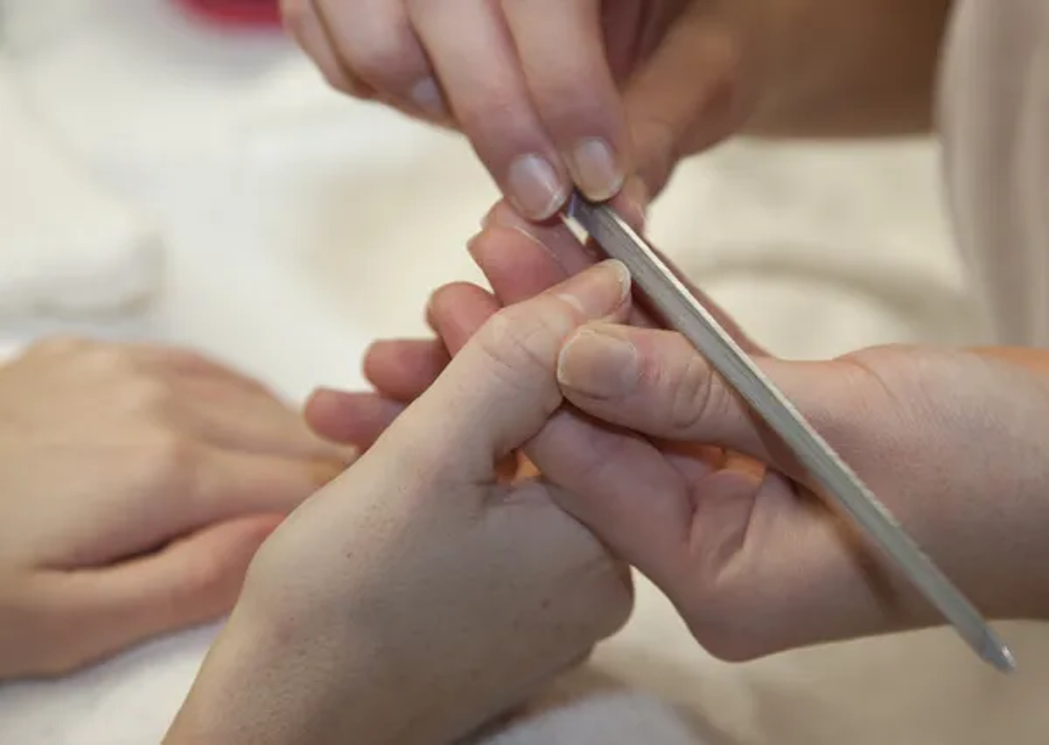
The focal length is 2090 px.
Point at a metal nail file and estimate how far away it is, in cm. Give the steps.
Position in the image: (785, 422)
Opposite edges: (576, 194), (1009, 670)
Span in the image = √((1009 - 576)² + (670 - 194)²) = 643 px
Actual span ≈ 12.5 cm
Depth = focal length · actual span / span in the image = 2090 · 12.5 / 643 = 40.6 cm
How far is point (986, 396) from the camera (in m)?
0.428
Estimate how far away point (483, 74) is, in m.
0.467
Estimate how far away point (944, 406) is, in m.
0.426
